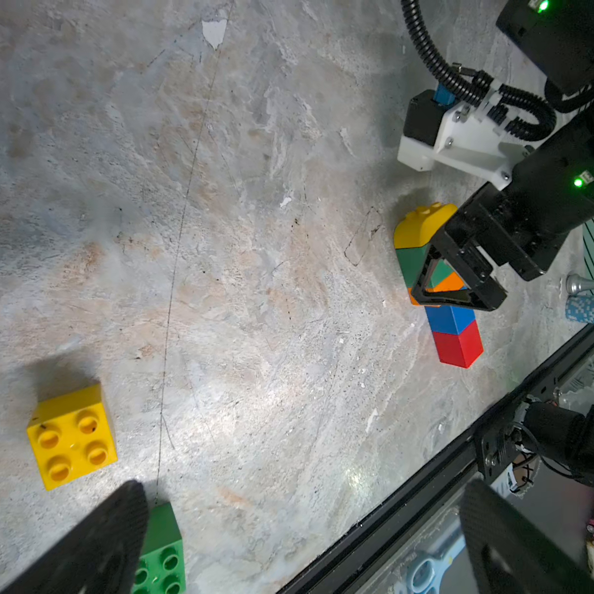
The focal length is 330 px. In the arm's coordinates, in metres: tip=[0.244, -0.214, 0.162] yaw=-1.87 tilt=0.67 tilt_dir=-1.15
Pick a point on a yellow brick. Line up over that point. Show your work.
Yellow brick: at (69, 427)
Where the gripper would land: (186, 373)
Offset right in the image ≈ -0.064 m
Offset up in the image ≈ -0.010 m
Image right, in the arm's axes = (cos(yaw), sin(yaw)) = (cos(-1.87), sin(-1.87)) = (-0.295, -0.956)
Image up, in the arm's axes = (-sin(yaw), cos(yaw)) = (0.956, -0.295)
Move = offset right × image right + offset up × image up = -0.064 × (-0.295, -0.956) + (-0.010) × (0.956, -0.295) = (0.009, 0.064) m
Target = tip + move = (0.244, -0.214) + (0.009, 0.064) = (0.253, -0.150) m
Length of the move = √(0.009² + 0.064²) = 0.065 m
Already lined up (within 0.02 m)? 0.065 ≥ 0.02, so no
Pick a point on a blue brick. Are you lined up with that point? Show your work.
Blue brick: at (449, 318)
Where the gripper would land: (186, 373)
Offset right in the image ≈ 0.250 m
Offset up in the image ≈ 0.026 m
Image right, in the arm's axes = (cos(yaw), sin(yaw)) = (cos(-1.87), sin(-1.87)) = (-0.295, -0.956)
Image up, in the arm's axes = (-sin(yaw), cos(yaw)) = (0.956, -0.295)
Move = offset right × image right + offset up × image up = 0.250 × (-0.295, -0.956) + 0.026 × (0.956, -0.295) = (-0.049, -0.247) m
Target = tip + move = (0.244, -0.214) + (-0.049, -0.247) = (0.195, -0.461) m
Length of the move = √((-0.049)² + (-0.247)²) = 0.252 m
Lined up (within 0.02 m)? 0.252 ≥ 0.02, so no
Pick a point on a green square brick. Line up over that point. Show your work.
Green square brick: at (158, 576)
Where the gripper would land: (186, 373)
Offset right in the image ≈ -0.025 m
Offset up in the image ≈ -0.100 m
Image right, in the arm's axes = (cos(yaw), sin(yaw)) = (cos(-1.87), sin(-1.87)) = (-0.295, -0.956)
Image up, in the arm's axes = (-sin(yaw), cos(yaw)) = (0.956, -0.295)
Move = offset right × image right + offset up × image up = -0.025 × (-0.295, -0.956) + (-0.100) × (0.956, -0.295) = (-0.088, 0.053) m
Target = tip + move = (0.244, -0.214) + (-0.088, 0.053) = (0.156, -0.161) m
Length of the move = √((-0.088)² + 0.053²) = 0.103 m
Already lined up (within 0.02 m)? 0.103 ≥ 0.02, so no
